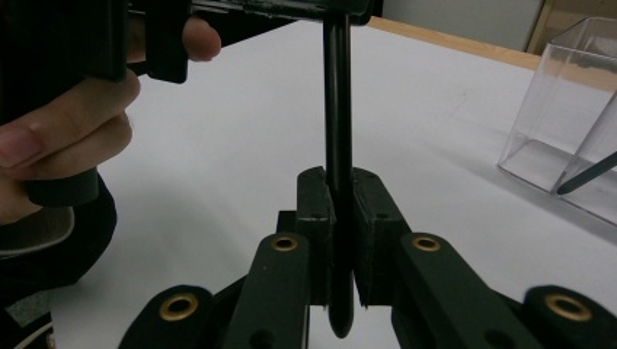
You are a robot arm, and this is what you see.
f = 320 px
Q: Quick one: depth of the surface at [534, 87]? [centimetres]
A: 20.7 cm
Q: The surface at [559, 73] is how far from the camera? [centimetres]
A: 19.1 cm
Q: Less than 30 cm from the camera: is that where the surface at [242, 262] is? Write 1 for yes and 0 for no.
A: 1
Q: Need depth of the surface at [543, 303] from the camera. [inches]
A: 2.1 in
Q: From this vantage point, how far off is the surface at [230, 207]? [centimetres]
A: 25.2 cm
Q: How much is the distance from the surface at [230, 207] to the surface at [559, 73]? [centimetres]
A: 24.0 cm
